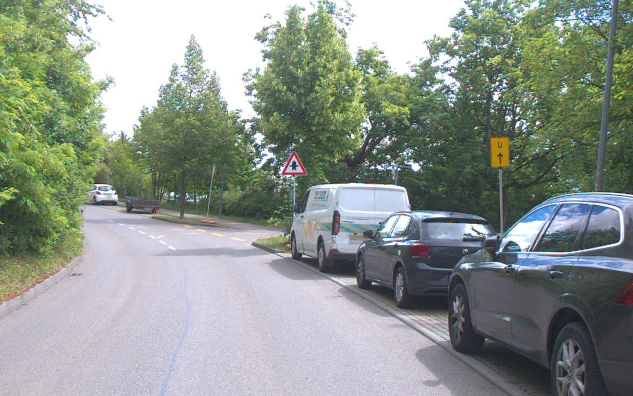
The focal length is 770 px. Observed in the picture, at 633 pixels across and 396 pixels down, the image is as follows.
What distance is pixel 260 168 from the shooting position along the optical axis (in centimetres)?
5148

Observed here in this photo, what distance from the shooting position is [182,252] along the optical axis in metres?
23.8

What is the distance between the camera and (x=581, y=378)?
18.4ft

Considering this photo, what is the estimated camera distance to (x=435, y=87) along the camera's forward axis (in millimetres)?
47052

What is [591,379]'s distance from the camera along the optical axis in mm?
5456

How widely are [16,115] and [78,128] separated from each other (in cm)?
740

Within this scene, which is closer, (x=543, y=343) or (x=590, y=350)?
(x=590, y=350)

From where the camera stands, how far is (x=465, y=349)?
8.26m

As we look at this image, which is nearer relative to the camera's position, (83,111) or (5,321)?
(5,321)

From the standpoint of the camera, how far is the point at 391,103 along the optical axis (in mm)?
42567

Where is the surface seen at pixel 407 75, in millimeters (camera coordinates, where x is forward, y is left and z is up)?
(49583, -5809, 7415)

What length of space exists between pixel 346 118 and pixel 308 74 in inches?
71.1

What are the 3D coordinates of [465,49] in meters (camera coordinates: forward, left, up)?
(40.87, -7.82, 7.42)

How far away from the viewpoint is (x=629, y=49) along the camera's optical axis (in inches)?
540

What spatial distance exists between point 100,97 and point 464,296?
15938 mm

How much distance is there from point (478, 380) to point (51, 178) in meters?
10.4

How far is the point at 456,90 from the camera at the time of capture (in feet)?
154

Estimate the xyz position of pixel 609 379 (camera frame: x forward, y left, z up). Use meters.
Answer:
(5.21, -1.97, -1.16)

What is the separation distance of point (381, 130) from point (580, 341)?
121 feet

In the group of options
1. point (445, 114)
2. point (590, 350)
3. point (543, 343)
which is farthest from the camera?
point (445, 114)

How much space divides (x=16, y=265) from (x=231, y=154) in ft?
98.4

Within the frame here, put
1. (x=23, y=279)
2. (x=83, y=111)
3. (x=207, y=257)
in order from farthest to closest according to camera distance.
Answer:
(x=207, y=257) > (x=83, y=111) > (x=23, y=279)

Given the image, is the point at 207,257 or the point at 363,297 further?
the point at 207,257
